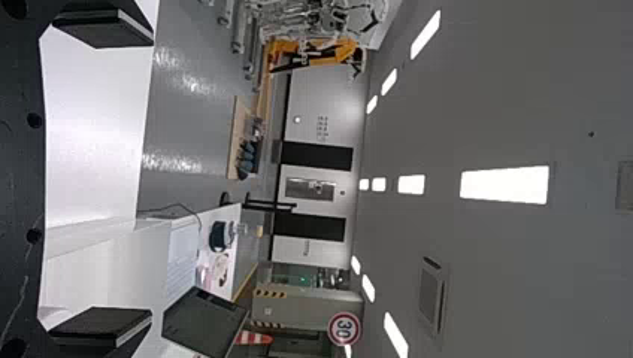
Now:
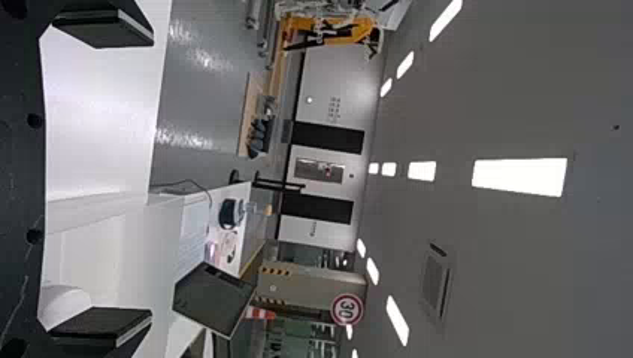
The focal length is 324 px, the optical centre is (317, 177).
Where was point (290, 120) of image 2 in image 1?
[279, 140]
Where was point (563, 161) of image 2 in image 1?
[545, 169]
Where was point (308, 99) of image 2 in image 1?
[296, 119]
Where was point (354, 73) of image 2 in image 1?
[340, 92]
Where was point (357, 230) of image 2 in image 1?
[351, 247]
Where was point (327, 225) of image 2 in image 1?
[321, 244]
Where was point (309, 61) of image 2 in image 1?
[295, 82]
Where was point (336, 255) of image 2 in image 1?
[331, 274]
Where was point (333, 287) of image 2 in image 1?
[329, 306]
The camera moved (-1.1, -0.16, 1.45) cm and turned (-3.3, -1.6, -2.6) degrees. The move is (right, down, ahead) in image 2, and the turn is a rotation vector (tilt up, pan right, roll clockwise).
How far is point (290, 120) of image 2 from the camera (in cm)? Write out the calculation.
In image 1: (279, 140)
Lens distortion: small
With the camera's turn undone = (279, 140) rotated by (3.3, 1.6, 2.6) degrees = (290, 120)
Disparity in x = 290 − 290 = 0 px, too small to triangulate
Depth ≈ 767.2 cm
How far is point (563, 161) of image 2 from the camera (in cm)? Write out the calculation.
In image 1: (545, 169)
Lens distortion: small
With the camera's turn undone = (545, 169) rotated by (3.3, 1.6, 2.6) degrees = (560, 161)
Disparity in x = 560 − 563 = -3 px, too small to triangulate
Depth ≈ 205.2 cm
